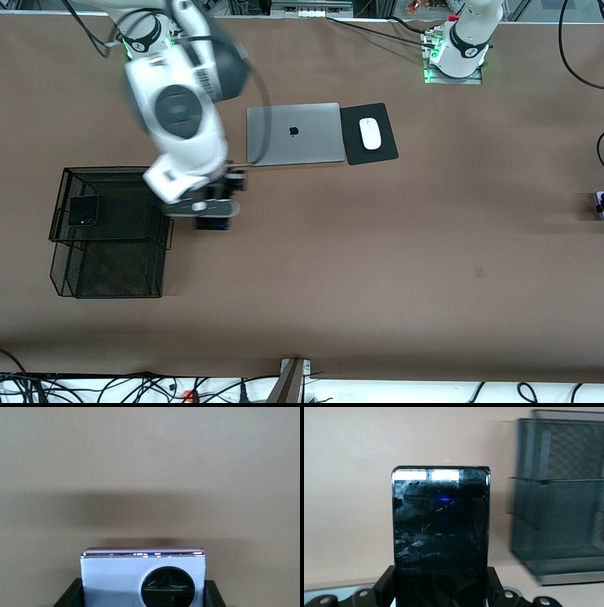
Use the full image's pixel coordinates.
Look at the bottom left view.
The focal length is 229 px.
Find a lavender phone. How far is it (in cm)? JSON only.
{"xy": [144, 593], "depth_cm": 13.6}
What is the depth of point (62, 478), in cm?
18.3
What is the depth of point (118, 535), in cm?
19.0
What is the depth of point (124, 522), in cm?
18.9
